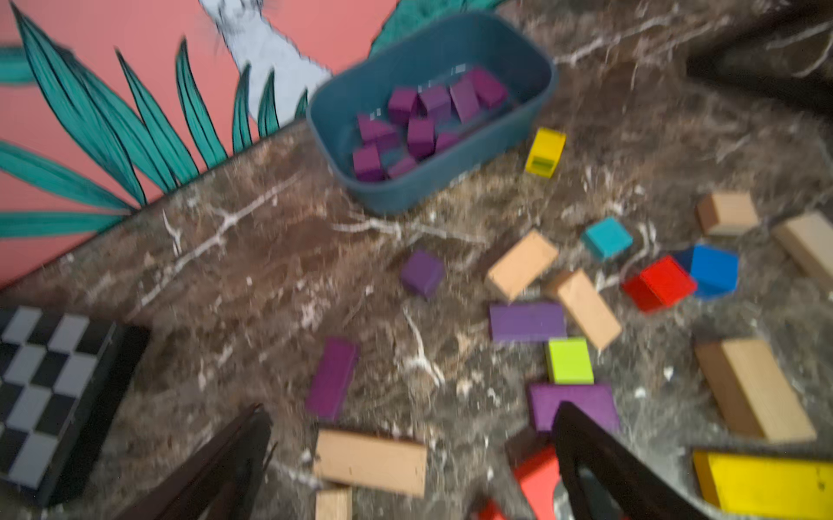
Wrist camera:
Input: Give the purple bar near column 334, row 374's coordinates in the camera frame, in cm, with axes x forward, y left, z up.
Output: (25.4, 6.5, -10.0)
